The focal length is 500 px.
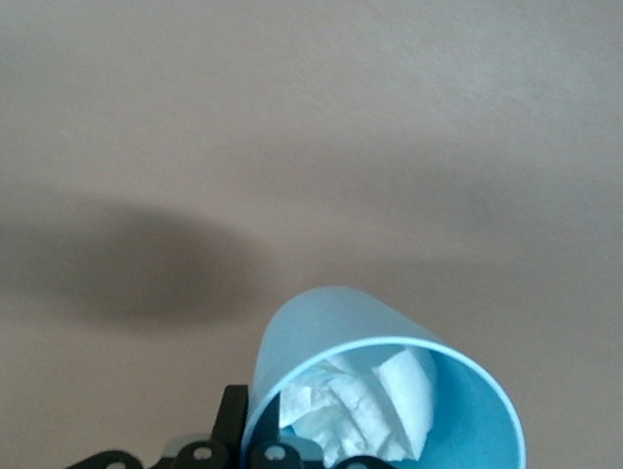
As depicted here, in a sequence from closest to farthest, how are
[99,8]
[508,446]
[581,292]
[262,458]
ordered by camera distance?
[262,458] → [508,446] → [99,8] → [581,292]

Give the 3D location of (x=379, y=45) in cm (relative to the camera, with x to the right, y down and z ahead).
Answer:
(3.4, -9.6, 25.8)

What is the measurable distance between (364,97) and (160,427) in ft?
0.758

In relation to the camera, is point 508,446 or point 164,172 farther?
point 164,172

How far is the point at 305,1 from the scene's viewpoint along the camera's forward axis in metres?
0.243

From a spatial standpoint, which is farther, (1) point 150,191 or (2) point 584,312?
(2) point 584,312

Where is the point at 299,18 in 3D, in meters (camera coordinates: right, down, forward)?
(-0.006, -0.105, 0.245)

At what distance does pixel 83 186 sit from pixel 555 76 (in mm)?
260

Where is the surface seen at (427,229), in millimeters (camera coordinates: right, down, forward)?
(67, -3, 297)

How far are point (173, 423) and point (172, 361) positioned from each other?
4.5 cm

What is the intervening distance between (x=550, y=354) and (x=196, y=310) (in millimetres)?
240

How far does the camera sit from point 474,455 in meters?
0.162

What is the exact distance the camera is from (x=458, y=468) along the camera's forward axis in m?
0.164

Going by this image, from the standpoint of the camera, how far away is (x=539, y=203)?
0.307 m

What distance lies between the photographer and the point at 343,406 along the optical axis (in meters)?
0.172

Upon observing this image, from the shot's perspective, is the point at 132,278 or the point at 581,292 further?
the point at 581,292

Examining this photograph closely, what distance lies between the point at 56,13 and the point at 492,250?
0.875ft

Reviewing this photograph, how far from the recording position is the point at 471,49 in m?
0.268

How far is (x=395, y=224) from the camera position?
0.958 ft

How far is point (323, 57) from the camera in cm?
25.4

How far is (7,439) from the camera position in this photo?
0.939 ft

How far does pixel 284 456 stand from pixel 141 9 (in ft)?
0.677

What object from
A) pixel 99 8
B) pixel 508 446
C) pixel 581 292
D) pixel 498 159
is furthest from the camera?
pixel 581 292
